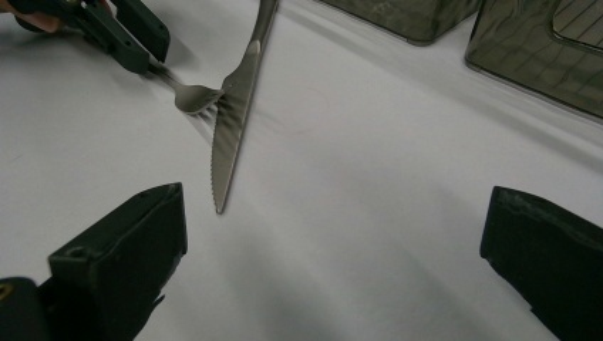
<question>I'm trying to tell which is farther from the camera, pixel column 330, row 17 or the fork seen at column 195, row 98.</question>
<answer>pixel column 330, row 17</answer>
<question>Length of the straight line joining the fork seen at column 195, row 98 and pixel column 414, row 300?</question>
<answer>Roughly 16.0 cm.</answer>
<question>i need the depth for pixel column 209, row 139</question>
<answer>Estimated at 16.8 cm.</answer>
